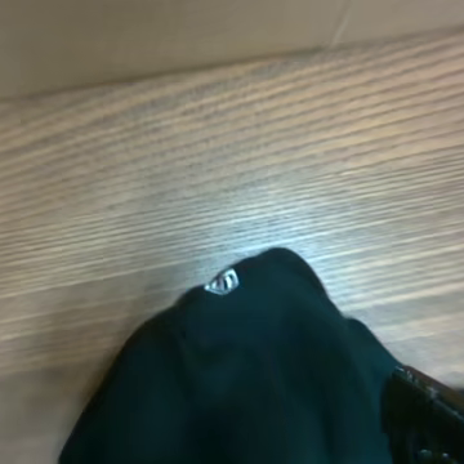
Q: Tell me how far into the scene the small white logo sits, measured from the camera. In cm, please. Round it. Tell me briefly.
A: The camera is 23 centimeters from the small white logo.
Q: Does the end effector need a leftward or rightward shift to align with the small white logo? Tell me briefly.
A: Right!
